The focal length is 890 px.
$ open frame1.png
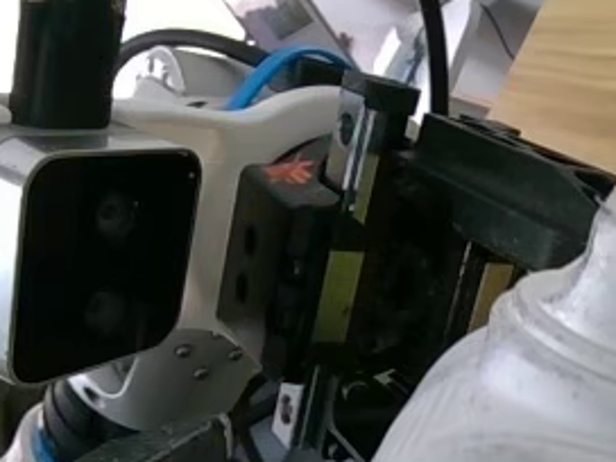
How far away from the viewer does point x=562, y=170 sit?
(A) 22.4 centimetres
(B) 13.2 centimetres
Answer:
B
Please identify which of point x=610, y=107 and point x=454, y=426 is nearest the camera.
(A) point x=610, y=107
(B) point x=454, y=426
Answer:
B
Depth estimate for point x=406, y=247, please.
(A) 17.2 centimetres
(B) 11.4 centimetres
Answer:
A
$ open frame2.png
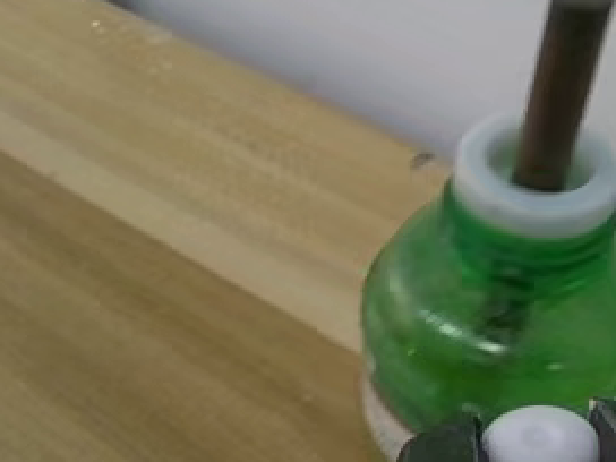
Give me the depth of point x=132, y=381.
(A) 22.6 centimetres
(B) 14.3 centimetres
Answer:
B
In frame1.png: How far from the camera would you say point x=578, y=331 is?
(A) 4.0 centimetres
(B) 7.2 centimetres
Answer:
B
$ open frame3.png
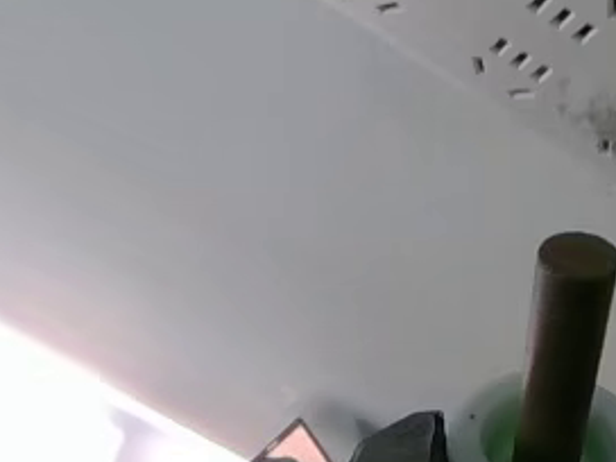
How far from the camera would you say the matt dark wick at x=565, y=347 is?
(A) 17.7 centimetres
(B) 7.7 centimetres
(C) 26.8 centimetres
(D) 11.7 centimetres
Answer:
B
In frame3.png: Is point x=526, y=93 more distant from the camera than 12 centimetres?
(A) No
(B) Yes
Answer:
B
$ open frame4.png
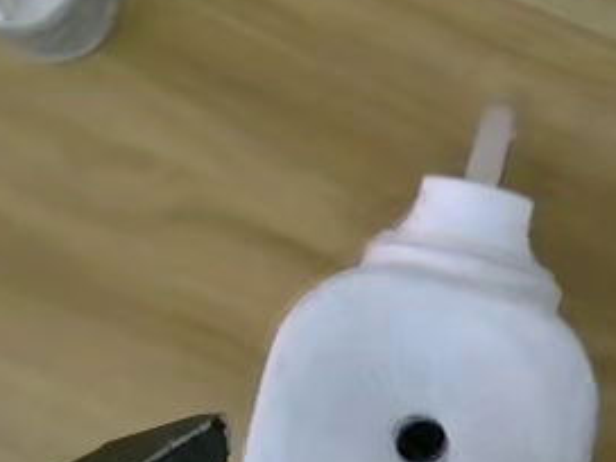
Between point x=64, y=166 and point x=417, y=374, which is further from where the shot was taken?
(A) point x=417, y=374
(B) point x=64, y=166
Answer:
B
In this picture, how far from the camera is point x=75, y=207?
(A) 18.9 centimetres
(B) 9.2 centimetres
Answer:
A
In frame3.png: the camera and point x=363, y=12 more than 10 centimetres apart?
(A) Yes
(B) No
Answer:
A
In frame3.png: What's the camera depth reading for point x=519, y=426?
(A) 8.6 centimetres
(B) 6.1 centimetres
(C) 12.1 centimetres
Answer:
A
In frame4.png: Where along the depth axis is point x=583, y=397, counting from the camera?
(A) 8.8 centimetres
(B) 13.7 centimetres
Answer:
B
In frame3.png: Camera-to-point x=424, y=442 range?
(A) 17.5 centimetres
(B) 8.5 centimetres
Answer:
B
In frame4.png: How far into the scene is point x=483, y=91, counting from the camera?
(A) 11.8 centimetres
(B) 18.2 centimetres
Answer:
B
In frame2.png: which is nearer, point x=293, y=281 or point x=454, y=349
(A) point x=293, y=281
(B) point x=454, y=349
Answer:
B
